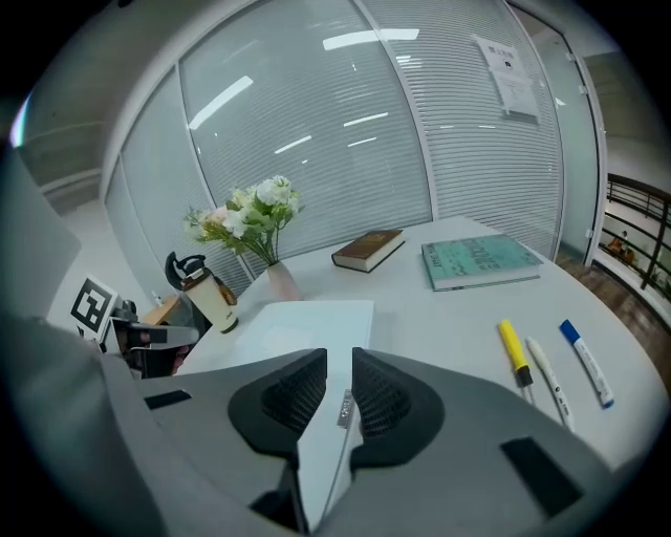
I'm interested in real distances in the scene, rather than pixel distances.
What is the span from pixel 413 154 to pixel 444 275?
1.973 feet

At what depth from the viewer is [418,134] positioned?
0.51 meters

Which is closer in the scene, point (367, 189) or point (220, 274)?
point (367, 189)

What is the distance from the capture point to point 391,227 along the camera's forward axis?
73.9 cm

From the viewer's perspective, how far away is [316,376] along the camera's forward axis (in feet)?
0.31

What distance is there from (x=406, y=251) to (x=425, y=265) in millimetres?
118

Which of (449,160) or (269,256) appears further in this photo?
(449,160)

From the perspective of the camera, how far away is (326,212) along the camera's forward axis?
743 millimetres

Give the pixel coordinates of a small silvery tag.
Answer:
[345,408]

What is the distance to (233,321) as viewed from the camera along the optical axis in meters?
0.41

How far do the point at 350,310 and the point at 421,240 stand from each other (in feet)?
1.40

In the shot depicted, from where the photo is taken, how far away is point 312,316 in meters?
0.28

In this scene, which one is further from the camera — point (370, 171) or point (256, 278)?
point (256, 278)

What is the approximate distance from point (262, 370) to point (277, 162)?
843mm

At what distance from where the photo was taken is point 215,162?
647 mm

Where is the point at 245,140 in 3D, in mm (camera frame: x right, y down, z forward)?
(-453, -647, 593)

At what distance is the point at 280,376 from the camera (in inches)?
2.66

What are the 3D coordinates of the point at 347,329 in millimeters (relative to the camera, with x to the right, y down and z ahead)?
(16, 91, 230)
